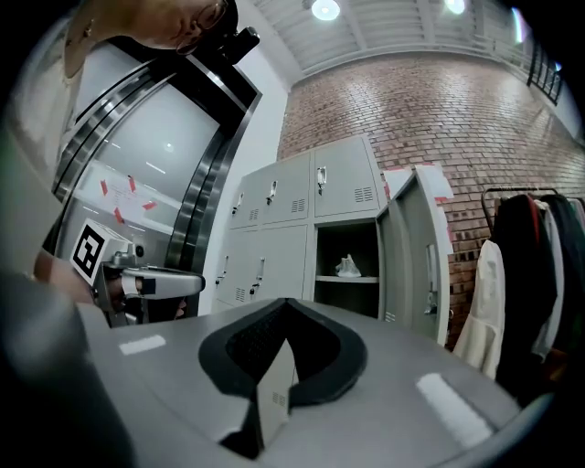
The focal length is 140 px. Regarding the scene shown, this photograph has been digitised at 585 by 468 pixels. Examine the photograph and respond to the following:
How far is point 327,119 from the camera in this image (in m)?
1.33

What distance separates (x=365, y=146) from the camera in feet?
1.83

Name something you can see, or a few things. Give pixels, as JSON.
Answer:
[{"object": "brick wall", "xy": [430, 119]}]

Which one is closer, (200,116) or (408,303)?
(408,303)

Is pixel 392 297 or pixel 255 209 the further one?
pixel 255 209

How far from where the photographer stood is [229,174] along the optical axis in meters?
0.95

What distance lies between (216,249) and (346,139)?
1.00 meters

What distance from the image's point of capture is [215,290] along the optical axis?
76.0 centimetres

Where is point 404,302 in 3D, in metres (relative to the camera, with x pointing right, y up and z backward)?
(0.254, -0.160, -0.242)

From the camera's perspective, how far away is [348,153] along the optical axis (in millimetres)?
594

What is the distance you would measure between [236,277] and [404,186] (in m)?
0.80

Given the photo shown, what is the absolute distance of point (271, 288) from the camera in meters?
0.58

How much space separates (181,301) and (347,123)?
1.76m

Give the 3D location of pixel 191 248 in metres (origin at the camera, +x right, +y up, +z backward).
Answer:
(-0.601, -0.097, -0.714)

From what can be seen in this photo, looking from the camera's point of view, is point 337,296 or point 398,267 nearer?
point 398,267

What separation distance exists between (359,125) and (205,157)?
1.47 m

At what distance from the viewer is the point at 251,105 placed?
1165 millimetres

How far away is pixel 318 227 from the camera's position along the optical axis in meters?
0.58
